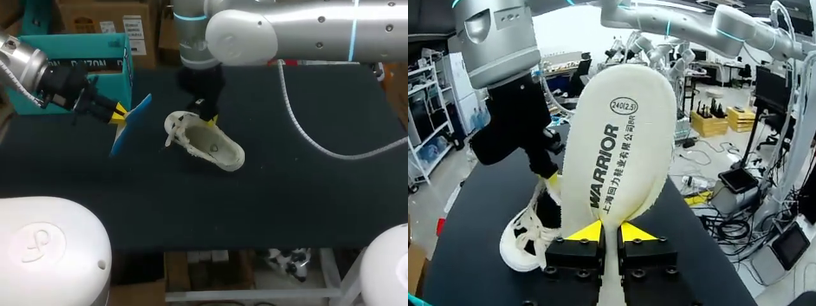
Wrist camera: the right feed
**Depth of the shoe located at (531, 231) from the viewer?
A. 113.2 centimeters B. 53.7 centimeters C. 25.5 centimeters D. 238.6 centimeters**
C

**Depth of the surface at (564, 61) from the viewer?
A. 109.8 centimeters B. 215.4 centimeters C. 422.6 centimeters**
C

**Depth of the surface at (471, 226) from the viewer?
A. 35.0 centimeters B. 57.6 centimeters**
A

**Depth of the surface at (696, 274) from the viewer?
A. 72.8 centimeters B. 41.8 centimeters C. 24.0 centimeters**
C

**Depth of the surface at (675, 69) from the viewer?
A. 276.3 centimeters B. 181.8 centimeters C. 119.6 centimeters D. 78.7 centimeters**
B

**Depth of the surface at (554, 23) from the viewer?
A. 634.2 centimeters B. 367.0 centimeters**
B

